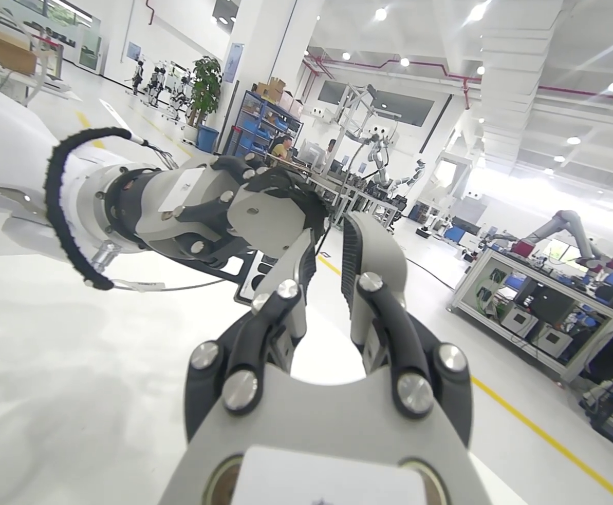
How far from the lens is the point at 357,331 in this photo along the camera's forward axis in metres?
0.092

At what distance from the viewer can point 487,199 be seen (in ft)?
17.369

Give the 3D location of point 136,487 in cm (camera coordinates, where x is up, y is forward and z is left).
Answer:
(-20.6, 24.2, 14.8)

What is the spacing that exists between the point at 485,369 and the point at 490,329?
1.105 meters

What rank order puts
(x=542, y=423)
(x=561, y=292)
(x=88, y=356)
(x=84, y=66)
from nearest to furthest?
(x=88, y=356)
(x=542, y=423)
(x=561, y=292)
(x=84, y=66)

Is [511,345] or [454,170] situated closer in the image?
[511,345]

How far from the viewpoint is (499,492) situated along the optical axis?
0.355m

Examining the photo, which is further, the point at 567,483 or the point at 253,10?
the point at 253,10

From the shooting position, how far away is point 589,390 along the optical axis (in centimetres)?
206.0

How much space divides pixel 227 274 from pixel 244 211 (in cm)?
13.3

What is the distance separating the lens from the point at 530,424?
158.8 centimetres

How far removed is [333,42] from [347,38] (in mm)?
398

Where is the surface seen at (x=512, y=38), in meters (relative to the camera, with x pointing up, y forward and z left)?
(3.278, 2.861, -3.142)

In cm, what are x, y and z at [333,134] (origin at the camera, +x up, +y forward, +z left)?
(291.3, 527.6, -67.0)

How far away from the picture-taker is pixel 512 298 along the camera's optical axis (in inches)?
107.78

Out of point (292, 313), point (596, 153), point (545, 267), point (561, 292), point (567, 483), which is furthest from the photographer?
point (596, 153)

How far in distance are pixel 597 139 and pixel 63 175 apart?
7115mm

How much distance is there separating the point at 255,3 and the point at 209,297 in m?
6.000

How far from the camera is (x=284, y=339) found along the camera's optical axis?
8.3cm

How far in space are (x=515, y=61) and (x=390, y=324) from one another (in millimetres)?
5513

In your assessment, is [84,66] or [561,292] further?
[84,66]

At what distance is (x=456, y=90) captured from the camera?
4712 mm

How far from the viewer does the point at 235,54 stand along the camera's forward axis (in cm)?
439.1
